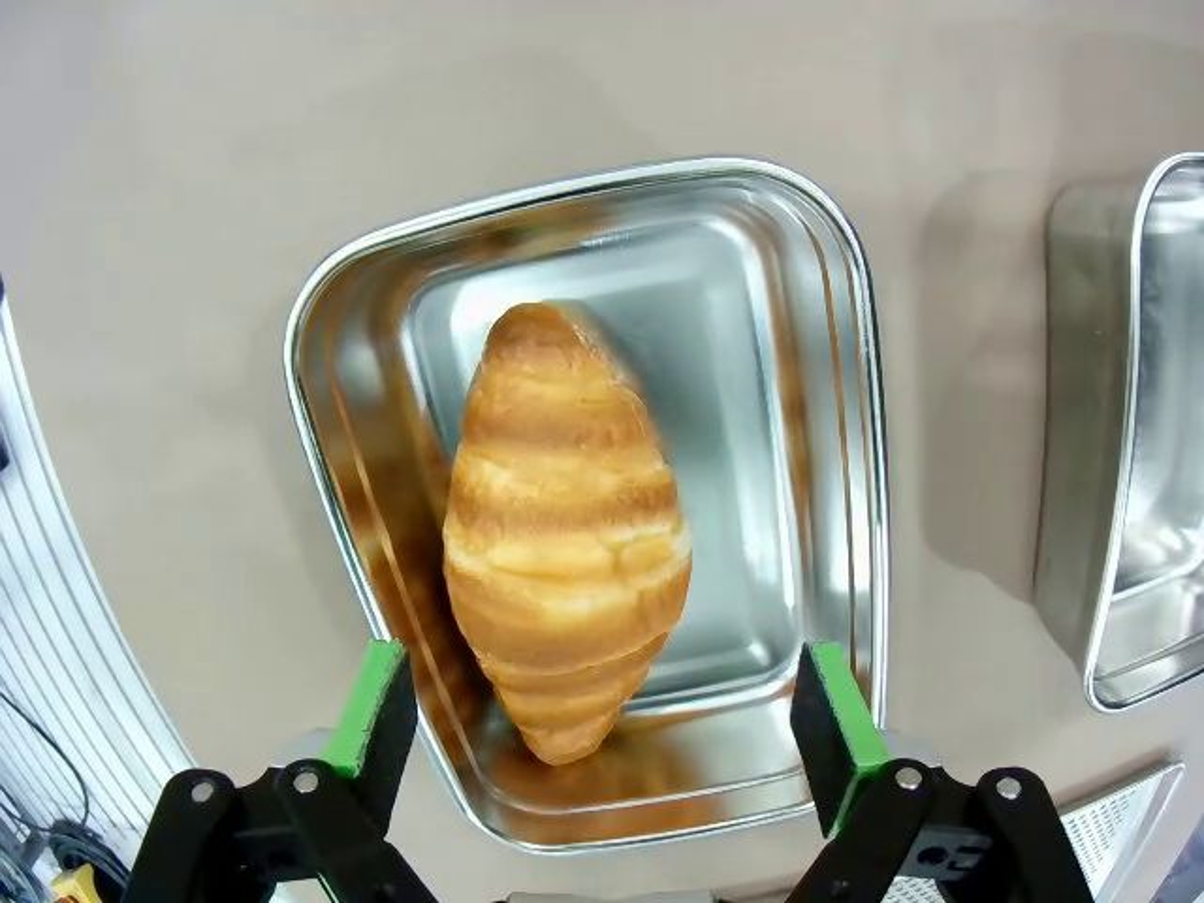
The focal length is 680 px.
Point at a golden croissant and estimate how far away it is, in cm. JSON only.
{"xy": [565, 633], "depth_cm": 17.1}
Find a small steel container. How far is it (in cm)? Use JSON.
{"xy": [360, 320], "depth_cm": 16.5}
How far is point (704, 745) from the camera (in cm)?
21.6
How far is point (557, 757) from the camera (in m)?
0.21
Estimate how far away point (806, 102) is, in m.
0.17
